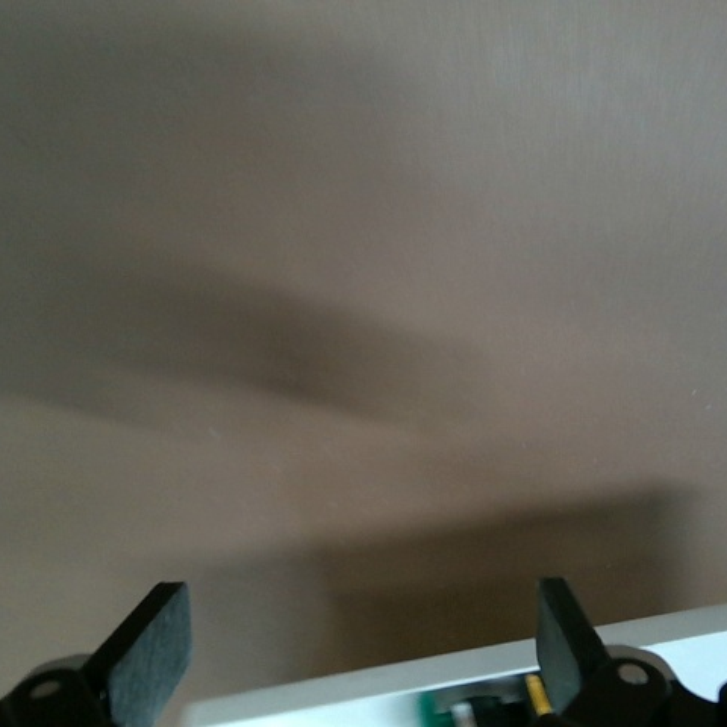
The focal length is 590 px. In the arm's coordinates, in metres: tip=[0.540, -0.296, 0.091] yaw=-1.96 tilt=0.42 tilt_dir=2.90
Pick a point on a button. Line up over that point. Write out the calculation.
Button: pixel (436, 705)
Going straight down, the gripper lands at: (362, 409)
Gap right in the picture ≈ 0.022 m
Gap up in the picture ≈ -0.075 m
Picture right, in the arm's axes = (cos(yaw), sin(yaw)) = (cos(-1.96), sin(-1.96)) = (-0.379, -0.925)
Picture up, in the arm's axes = (-sin(yaw), cos(yaw)) = (0.925, -0.379)
Move = gap right × picture right + gap up × picture up = 0.022 × (-0.379, -0.925) + (-0.075) × (0.925, -0.379) = (-0.078, 0.008) m
Target = tip + move = (0.540, -0.296) + (-0.078, 0.008) = (0.462, -0.288) m
Distance to move = √((-0.078)² + 0.008²) = 0.078 m
Lined up to begin with (within 0.02 m)? 0.078 ≥ 0.02, so no
